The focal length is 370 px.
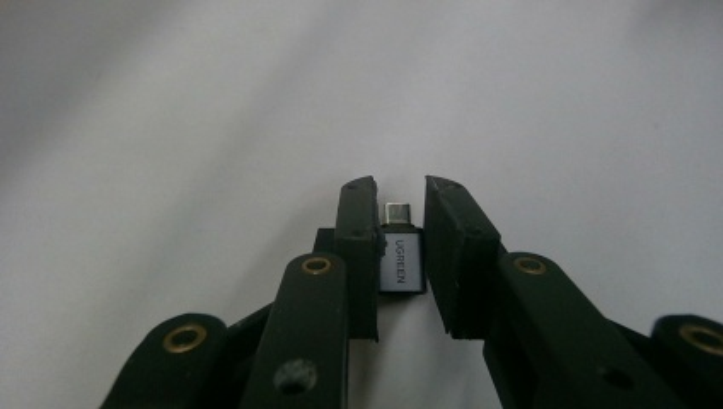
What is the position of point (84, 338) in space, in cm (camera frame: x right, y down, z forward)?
(-7.4, 3.5, 9.7)

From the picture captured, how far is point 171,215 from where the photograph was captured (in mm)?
111

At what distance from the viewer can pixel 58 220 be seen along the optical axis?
0.357 ft

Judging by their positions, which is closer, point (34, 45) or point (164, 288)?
point (164, 288)

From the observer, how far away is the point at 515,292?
66mm

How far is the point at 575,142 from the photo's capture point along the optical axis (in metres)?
0.129

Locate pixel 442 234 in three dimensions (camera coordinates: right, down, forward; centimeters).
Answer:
(1.8, 0.7, 8.5)

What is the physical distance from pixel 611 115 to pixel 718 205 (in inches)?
1.75

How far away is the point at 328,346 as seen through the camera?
0.054 meters

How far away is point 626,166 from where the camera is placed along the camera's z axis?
0.126m

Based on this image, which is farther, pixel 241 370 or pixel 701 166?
pixel 701 166

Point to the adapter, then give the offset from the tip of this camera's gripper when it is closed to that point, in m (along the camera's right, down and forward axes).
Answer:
(401, 256), offset (0.000, 0.011, -0.021)

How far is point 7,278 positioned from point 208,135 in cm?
6.7

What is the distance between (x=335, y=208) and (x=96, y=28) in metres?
0.115

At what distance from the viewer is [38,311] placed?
9.9 cm

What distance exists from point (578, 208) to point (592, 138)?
2.9 cm

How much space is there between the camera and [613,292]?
0.110 m

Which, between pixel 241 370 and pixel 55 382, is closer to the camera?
pixel 241 370
